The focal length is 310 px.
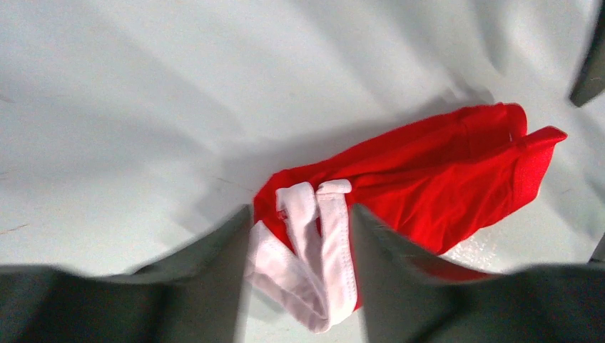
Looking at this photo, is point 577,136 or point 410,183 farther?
point 577,136

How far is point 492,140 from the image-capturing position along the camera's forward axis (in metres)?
0.22

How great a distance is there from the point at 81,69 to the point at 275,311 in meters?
0.18

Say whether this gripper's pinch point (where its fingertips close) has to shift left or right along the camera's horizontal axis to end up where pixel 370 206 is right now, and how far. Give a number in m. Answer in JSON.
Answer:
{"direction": "right", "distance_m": 0.041}

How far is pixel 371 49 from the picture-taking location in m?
0.21

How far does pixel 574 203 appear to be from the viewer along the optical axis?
0.30 m

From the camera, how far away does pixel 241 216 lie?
122mm

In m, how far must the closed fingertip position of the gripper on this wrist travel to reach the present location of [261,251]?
0.04

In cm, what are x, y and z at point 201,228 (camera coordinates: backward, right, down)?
(-18.8, -6.3, 3.4)

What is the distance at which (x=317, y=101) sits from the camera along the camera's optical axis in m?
0.20

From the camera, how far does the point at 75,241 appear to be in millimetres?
167

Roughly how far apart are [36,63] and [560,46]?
0.39 m

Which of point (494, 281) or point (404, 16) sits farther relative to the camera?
point (404, 16)

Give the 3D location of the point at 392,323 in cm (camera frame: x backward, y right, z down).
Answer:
(-7.3, 2.1, 3.6)

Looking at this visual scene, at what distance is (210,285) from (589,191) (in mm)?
385

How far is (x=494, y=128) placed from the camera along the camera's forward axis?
0.22 metres

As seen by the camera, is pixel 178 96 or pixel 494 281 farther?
pixel 178 96

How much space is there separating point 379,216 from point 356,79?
9.4cm

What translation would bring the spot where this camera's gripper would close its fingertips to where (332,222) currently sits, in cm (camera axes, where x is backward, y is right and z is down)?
(-2.1, 1.7, 0.9)

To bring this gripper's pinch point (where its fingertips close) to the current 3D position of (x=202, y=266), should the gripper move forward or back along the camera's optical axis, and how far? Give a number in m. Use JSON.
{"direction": "back", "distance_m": 0.074}

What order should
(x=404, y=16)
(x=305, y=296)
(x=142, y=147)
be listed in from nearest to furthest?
(x=142, y=147) → (x=305, y=296) → (x=404, y=16)

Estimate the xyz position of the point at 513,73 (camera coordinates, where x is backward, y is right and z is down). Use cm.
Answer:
(-25.6, 17.6, -8.2)

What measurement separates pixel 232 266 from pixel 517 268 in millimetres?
295

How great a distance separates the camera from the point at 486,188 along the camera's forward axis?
21.1 centimetres

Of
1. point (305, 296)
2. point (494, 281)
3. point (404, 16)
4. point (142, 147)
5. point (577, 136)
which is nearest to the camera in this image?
point (494, 281)

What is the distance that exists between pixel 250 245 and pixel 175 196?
0.08m

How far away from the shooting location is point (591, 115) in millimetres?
294
